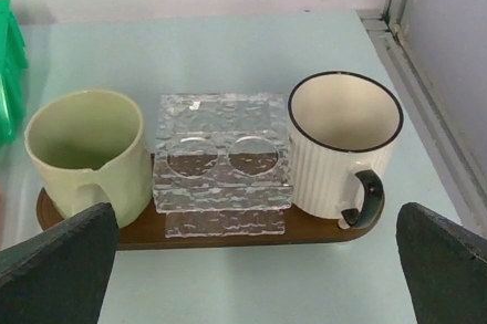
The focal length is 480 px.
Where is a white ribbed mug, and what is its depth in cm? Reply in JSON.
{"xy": [344, 111], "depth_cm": 40.8}
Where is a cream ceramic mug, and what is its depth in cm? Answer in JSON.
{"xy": [84, 133], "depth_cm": 39.9}
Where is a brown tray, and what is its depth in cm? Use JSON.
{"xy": [315, 230], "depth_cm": 40.5}
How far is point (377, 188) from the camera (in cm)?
32.7
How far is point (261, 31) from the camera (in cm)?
64.0
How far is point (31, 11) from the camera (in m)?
0.65
